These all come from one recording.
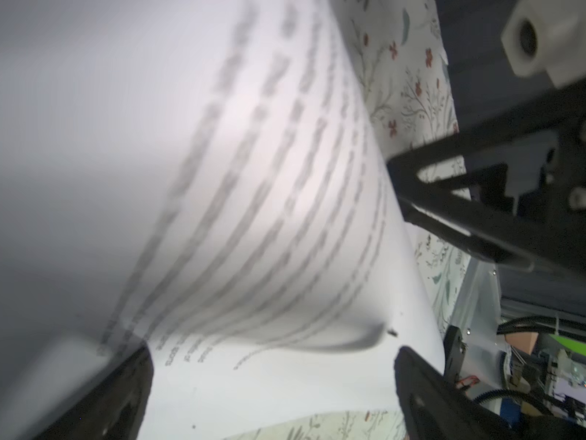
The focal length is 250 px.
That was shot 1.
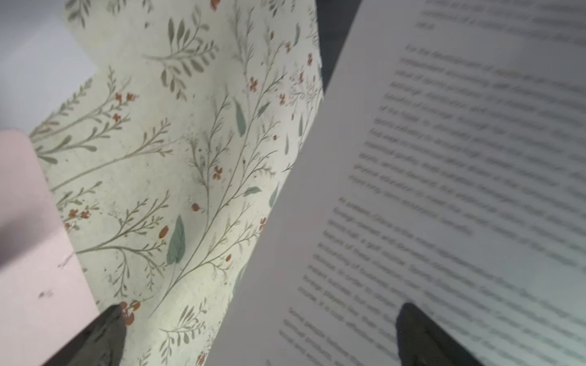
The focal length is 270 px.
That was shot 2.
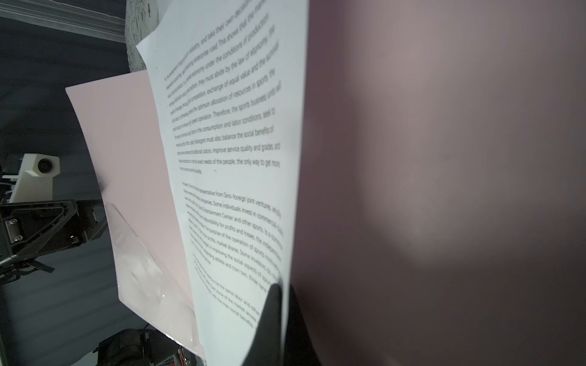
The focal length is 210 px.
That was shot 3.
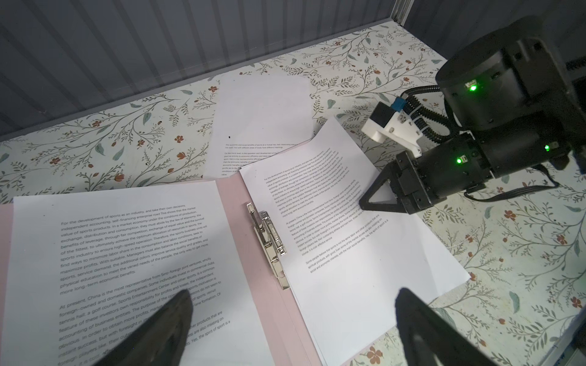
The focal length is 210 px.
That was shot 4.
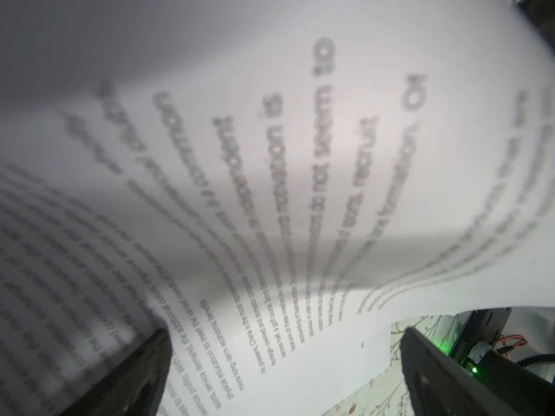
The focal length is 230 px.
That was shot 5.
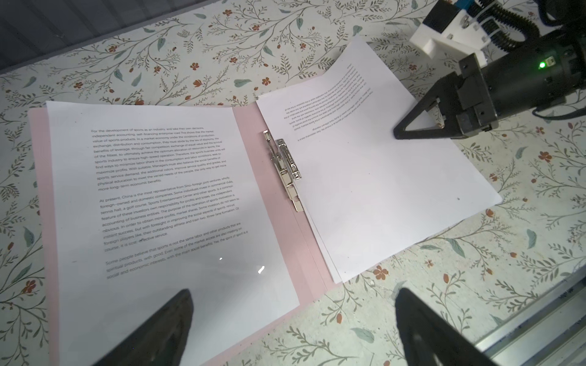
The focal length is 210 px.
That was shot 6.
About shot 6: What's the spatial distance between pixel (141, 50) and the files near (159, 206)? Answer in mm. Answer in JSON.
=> {"estimate_mm": 348}
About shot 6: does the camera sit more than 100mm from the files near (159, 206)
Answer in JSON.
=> {"estimate": true}
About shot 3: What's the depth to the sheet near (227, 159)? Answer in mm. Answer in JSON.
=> {"estimate_mm": 109}
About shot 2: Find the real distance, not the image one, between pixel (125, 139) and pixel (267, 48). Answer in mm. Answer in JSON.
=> {"estimate_mm": 175}
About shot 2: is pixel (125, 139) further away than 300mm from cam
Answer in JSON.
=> {"estimate": false}
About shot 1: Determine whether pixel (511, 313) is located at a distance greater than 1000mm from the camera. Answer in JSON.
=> {"estimate": false}
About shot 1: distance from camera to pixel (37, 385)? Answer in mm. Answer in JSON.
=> {"estimate_mm": 71}
